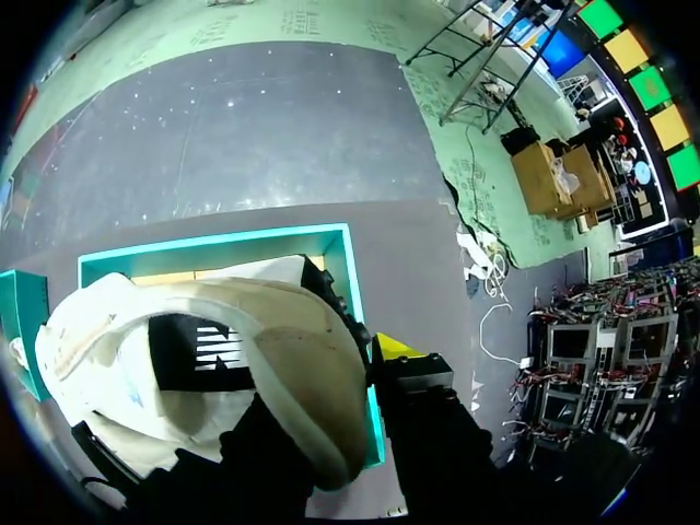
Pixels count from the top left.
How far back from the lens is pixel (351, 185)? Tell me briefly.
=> I'd estimate 1.27 m.
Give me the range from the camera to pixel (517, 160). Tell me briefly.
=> It's about 1.74 m away.
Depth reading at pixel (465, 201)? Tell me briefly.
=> 1.50 m, roughly.
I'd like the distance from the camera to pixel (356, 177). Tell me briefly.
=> 1.28 m, roughly.
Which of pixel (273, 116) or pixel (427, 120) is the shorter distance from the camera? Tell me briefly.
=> Pixel (273, 116) is closer.
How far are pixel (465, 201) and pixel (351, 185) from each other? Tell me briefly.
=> About 0.84 m.
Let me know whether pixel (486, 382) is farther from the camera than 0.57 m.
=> Yes
